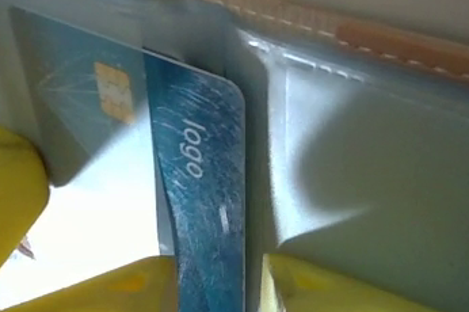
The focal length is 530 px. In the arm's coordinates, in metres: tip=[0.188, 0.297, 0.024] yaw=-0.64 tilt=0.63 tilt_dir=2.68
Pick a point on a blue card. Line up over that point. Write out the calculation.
Blue card: pixel (189, 158)
Where the gripper would land: (234, 264)
Gap right in the image ≈ -0.010 m
Gap up in the image ≈ 0.020 m
Image right, in the arm's axes = (cos(yaw), sin(yaw)) = (cos(-0.64), sin(-0.64)) = (0.802, -0.597)
Image up, in the arm's axes = (-sin(yaw), cos(yaw)) = (0.597, 0.802)
Move = gap right * image right + gap up * image up = -0.010 * (0.802, -0.597) + 0.020 * (0.597, 0.802) = (0.004, 0.022) m
New position = tip + move = (0.188, 0.297) + (0.004, 0.022) = (0.192, 0.319) m
Length of the move = sqrt(0.004^2 + 0.022^2) = 0.022 m
Lined up to begin with (within 0.02 m)? 0.022 >= 0.02, so no
